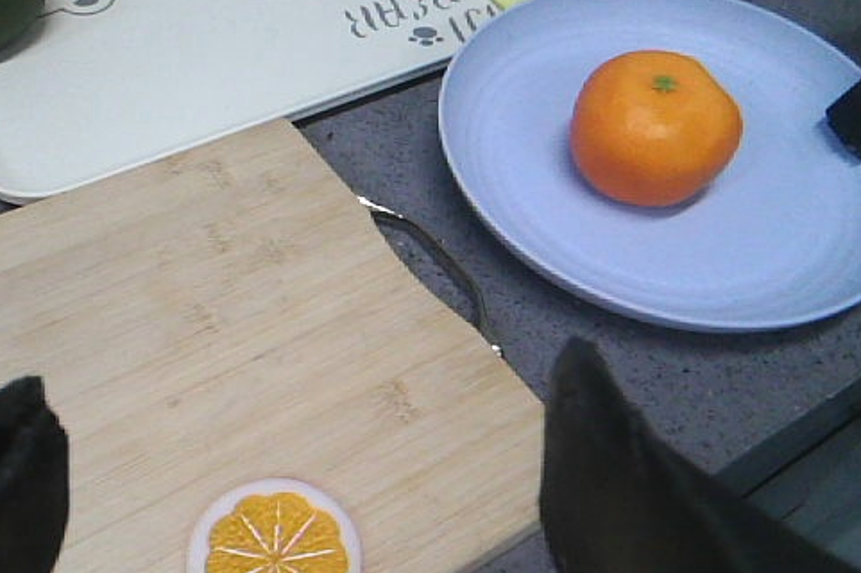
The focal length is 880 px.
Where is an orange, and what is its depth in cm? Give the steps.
Pixel: (654, 129)
Edges: (596, 69), (703, 187)
Size in pixels = √((703 − 596)² + (187 − 69)²) = 159 px
True size ≈ 7.5 cm
Distance from the camera = focal length × true size / size in pixels = 880 × 7.5 / 159 = 41.5 cm
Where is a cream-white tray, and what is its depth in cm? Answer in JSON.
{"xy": [221, 4], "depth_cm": 54.9}
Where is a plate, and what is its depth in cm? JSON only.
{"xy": [784, 242], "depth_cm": 41.8}
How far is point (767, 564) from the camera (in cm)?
7.5
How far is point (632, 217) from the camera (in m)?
0.430
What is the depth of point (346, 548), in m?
0.301
